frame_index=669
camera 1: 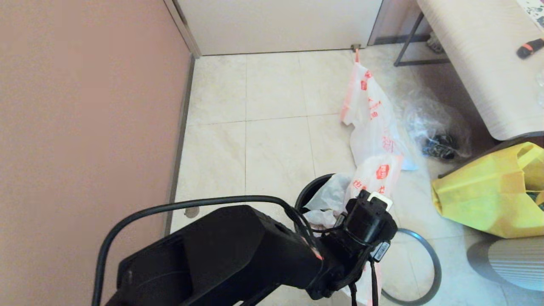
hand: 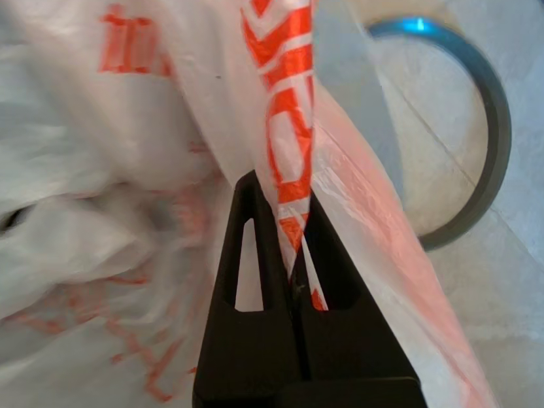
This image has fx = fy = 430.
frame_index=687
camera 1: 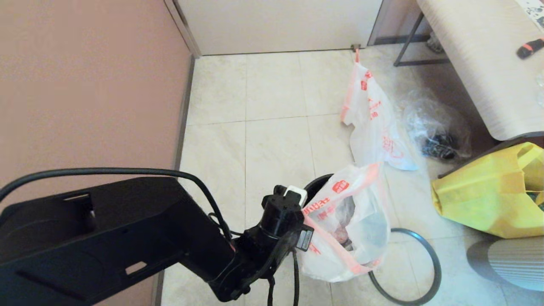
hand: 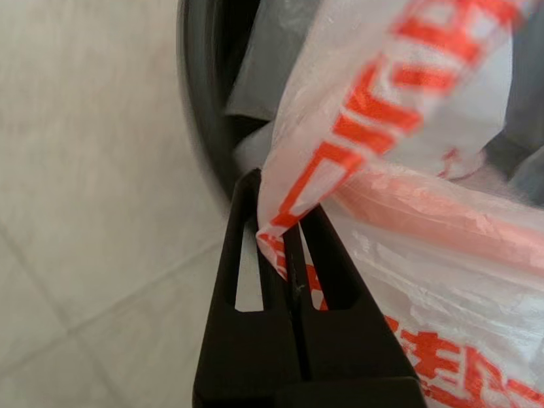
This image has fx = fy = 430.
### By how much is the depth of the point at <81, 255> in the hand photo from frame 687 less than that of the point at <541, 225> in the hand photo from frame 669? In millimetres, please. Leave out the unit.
139

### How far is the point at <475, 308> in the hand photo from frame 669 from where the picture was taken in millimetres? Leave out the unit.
524

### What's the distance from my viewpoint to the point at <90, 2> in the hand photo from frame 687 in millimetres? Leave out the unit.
366

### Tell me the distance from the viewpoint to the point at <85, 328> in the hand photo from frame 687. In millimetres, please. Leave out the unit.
411

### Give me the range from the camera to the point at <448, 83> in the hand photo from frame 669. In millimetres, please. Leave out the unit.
500

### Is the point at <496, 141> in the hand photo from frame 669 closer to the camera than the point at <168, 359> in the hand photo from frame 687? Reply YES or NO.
NO.

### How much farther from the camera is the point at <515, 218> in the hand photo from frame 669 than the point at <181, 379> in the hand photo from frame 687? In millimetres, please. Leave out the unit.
91

